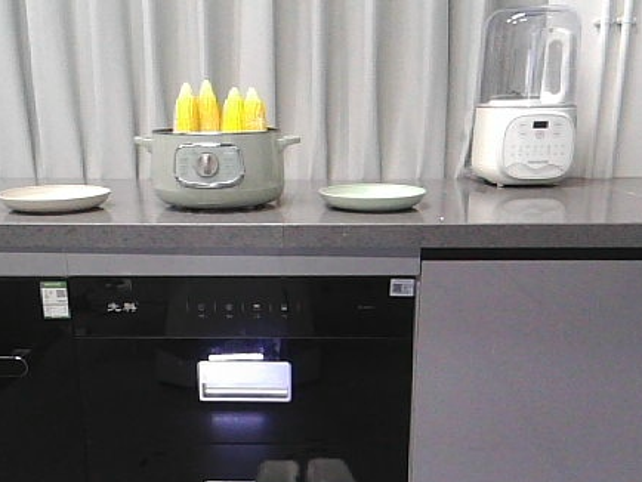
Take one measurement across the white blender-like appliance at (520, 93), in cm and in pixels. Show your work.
Actual span ≈ 21.8 cm
Edge pixels: (480, 92), (573, 96)
Apparent span = sqrt((573 - 480)^2 + (96 - 92)^2) = 93 px
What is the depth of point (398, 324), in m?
1.250
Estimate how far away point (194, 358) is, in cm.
128.1
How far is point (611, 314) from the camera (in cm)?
122.8
